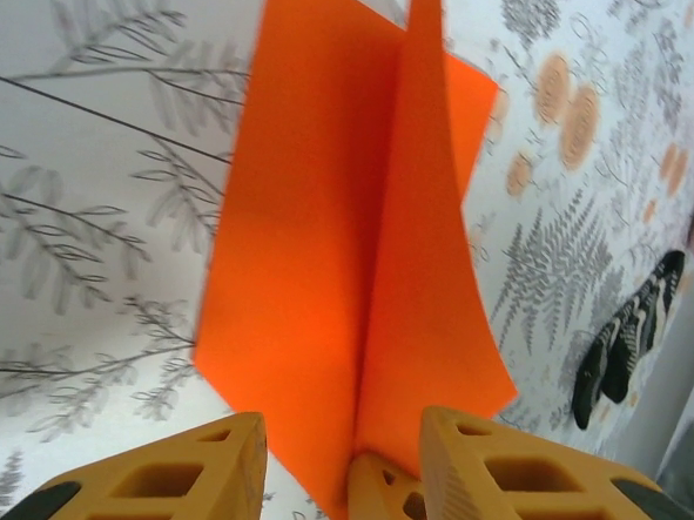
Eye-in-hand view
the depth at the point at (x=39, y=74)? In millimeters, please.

78 mm

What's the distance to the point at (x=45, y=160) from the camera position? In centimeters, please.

8.3 cm

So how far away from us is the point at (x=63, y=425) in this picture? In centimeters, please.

9.9 cm

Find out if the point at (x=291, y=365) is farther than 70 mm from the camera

Yep

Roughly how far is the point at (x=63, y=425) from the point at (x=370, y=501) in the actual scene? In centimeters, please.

10.5 cm

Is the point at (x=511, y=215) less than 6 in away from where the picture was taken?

Nope

